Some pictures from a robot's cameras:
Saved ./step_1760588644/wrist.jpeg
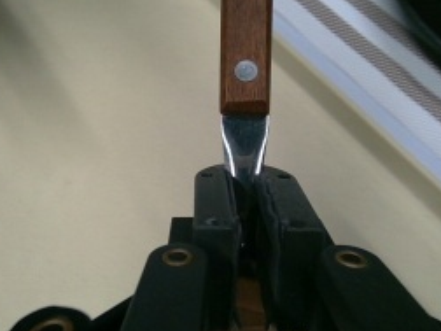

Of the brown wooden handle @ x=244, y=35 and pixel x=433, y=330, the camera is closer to pixel x=433, y=330.
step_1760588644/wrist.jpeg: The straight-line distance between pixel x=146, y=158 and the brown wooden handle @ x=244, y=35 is 120 millimetres.
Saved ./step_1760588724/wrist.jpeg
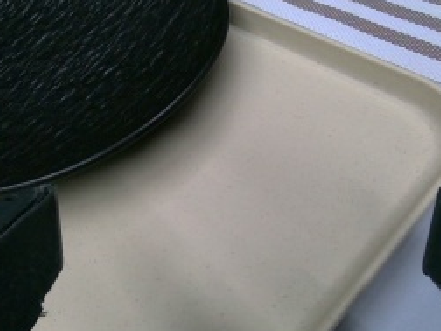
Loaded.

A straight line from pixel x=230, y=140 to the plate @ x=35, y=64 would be 122 millimetres long.
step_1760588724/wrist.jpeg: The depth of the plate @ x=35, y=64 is 208 millimetres.
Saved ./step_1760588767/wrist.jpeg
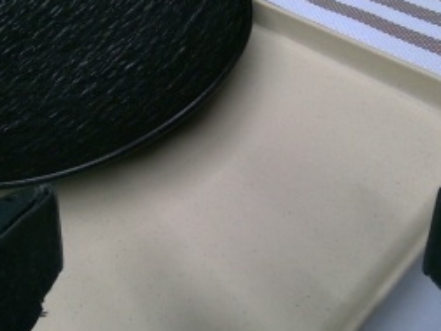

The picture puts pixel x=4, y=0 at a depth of 242 millimetres.
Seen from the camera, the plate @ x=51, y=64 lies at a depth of 205 millimetres.
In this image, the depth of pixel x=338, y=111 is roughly 177 millimetres.
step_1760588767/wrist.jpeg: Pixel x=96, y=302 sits 136 millimetres from the camera.
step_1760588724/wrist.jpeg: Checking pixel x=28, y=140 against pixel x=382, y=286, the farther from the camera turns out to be pixel x=28, y=140.
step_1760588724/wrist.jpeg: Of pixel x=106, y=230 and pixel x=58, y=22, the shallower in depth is pixel x=106, y=230.
